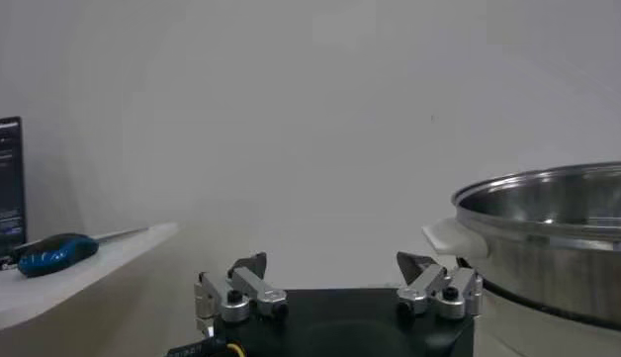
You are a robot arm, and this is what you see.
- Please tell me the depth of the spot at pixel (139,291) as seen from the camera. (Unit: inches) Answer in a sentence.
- Measured from the camera, the spot at pixel (139,291) is 28.0 in away.
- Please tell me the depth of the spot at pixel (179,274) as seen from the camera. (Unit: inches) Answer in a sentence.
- Measured from the camera, the spot at pixel (179,274) is 27.5 in away.
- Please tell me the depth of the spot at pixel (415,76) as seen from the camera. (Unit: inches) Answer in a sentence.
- Measured from the camera, the spot at pixel (415,76) is 24.2 in away.
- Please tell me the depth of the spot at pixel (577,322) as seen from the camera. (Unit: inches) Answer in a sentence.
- Measured from the camera, the spot at pixel (577,322) is 9.2 in away.
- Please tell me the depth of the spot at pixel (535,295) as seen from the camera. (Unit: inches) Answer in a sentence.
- Measured from the camera, the spot at pixel (535,295) is 10.3 in away.
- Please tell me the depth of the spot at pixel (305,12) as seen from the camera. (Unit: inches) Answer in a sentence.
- Measured from the camera, the spot at pixel (305,12) is 24.4 in away.
